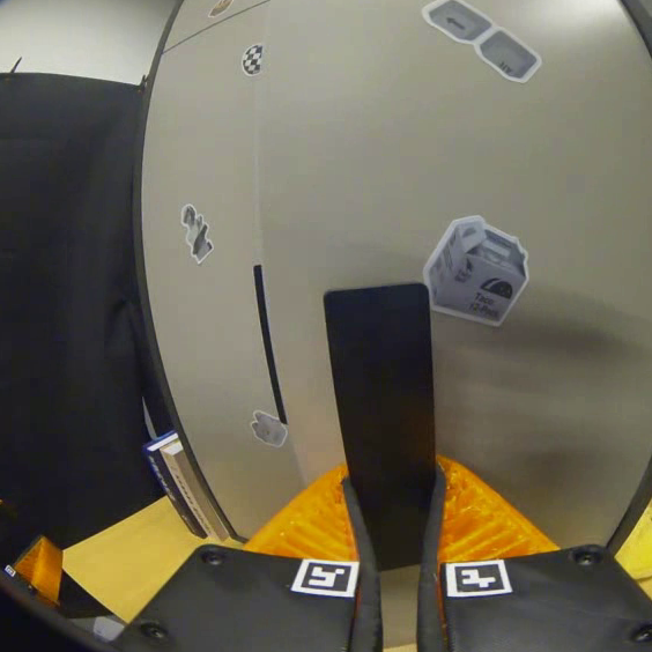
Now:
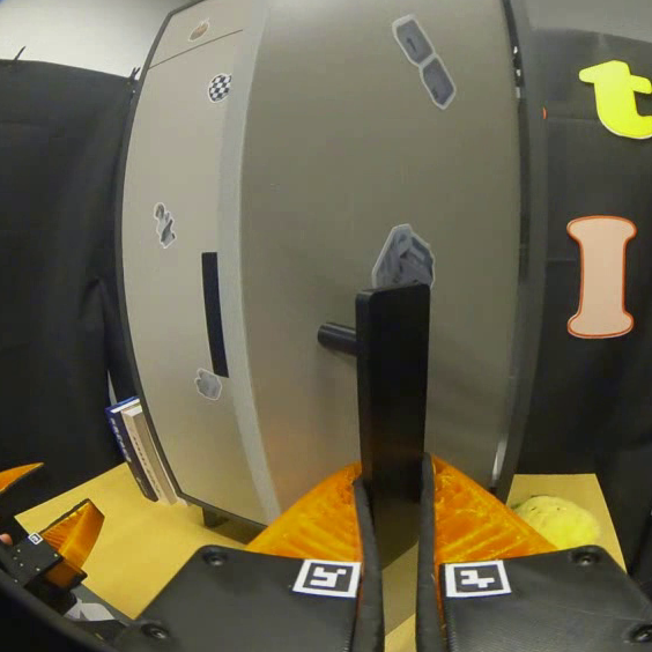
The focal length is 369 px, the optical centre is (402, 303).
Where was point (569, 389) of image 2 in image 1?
hidden
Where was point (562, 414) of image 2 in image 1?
hidden
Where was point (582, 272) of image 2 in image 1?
out of view
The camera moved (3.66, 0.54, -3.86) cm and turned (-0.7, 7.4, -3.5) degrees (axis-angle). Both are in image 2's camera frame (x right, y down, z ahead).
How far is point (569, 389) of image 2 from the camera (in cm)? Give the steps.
Same point in image 1: hidden, so can't triangulate
Depth by eye ≈ 60.7 cm
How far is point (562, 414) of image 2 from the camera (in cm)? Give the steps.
Same point in image 1: hidden, so can't triangulate
Depth by eye ≈ 61.6 cm
